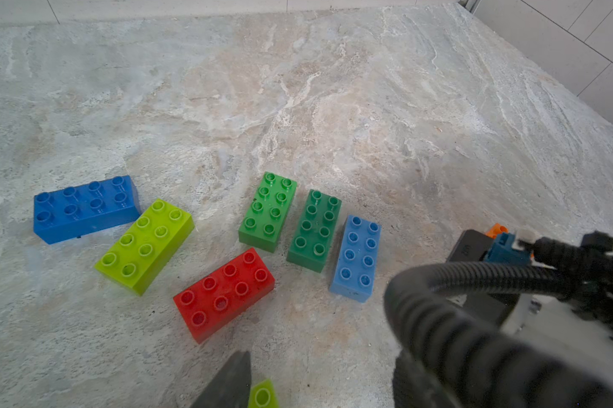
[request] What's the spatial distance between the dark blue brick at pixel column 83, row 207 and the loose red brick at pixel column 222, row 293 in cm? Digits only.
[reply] 12.3
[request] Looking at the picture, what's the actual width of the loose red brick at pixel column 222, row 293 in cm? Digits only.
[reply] 3.3
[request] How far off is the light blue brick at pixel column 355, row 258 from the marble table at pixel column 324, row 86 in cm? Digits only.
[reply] 23.7
